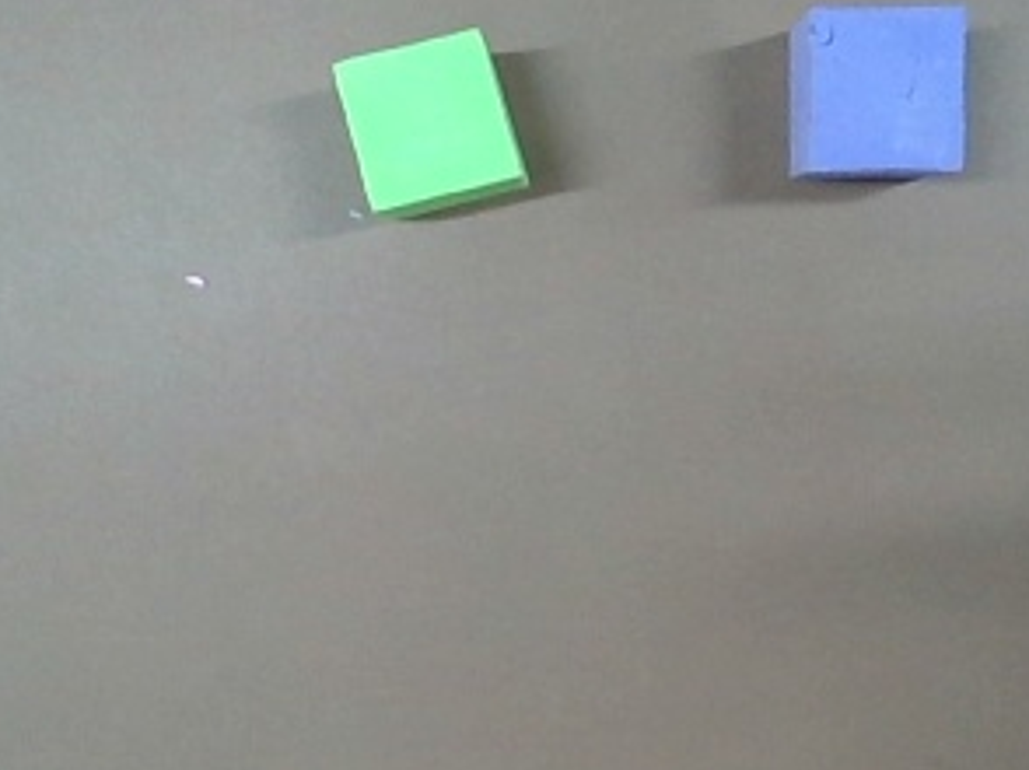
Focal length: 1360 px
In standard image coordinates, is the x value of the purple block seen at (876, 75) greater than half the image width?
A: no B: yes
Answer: B: yes
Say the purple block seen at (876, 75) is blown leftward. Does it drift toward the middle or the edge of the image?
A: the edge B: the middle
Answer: B: the middle
